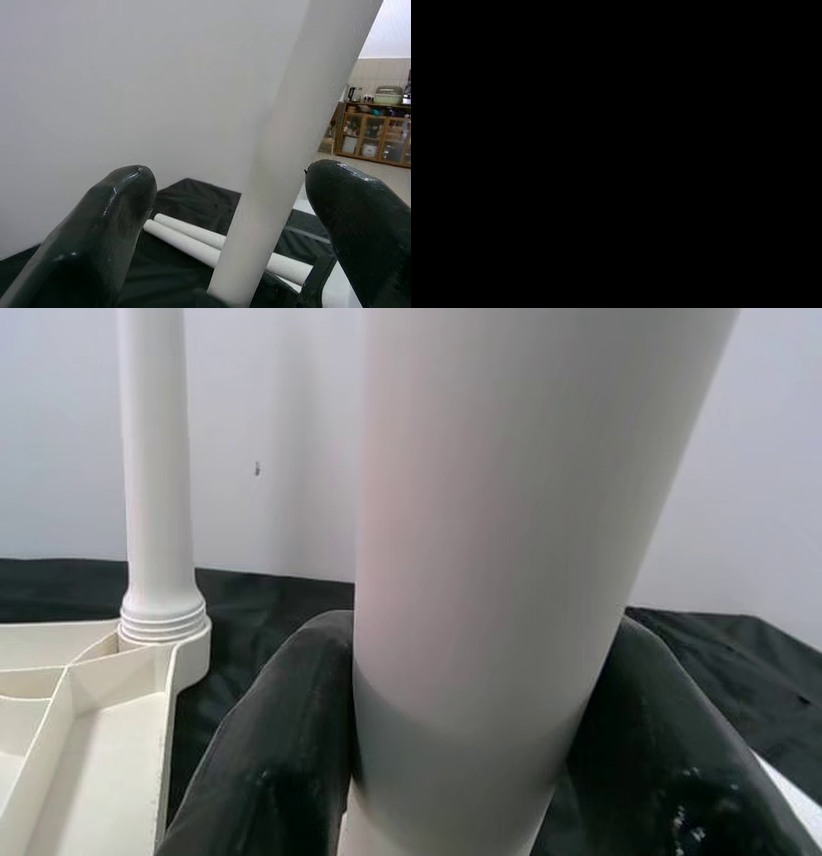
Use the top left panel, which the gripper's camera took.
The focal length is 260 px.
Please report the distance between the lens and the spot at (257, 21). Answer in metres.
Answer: It's roughly 0.809m from the lens.
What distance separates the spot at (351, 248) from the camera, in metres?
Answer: I'd estimate 0.072m.
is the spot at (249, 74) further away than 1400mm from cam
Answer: no
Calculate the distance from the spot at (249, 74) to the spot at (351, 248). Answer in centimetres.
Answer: approx 82.9cm
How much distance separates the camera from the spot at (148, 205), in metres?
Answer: 0.090m.
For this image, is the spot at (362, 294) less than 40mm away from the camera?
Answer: no
